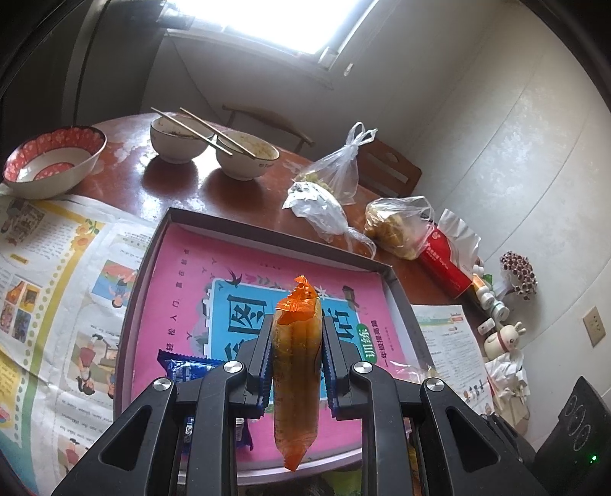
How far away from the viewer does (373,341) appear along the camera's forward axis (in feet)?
0.840

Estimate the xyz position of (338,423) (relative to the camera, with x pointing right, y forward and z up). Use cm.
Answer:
(3.3, 16.9, -14.1)

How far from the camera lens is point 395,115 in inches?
43.21

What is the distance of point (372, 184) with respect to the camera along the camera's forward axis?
1.169 m

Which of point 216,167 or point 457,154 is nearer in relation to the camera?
point 216,167

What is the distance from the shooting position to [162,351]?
0.130 meters

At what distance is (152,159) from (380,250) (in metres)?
0.454

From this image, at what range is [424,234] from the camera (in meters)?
0.453

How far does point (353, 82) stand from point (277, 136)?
1.666ft

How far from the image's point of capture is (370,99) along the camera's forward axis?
1021 millimetres

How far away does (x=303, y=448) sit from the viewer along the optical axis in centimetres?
9.6

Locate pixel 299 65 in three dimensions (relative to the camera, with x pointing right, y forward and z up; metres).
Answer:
(-0.008, 0.858, 0.957)

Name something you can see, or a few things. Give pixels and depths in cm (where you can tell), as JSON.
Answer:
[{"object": "blue wrapped snack", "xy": [183, 368], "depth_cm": 12.7}, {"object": "red tissue pack", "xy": [447, 263], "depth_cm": 47.2}, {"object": "red-patterned bowl", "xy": [54, 164]}, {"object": "orange snack packet", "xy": [296, 366], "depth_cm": 9.4}]

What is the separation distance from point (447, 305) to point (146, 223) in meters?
0.564

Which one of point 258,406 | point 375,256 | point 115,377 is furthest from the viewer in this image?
point 375,256

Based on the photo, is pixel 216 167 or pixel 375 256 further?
pixel 375 256

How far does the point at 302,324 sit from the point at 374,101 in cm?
136.6

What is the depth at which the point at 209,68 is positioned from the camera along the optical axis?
0.780 metres
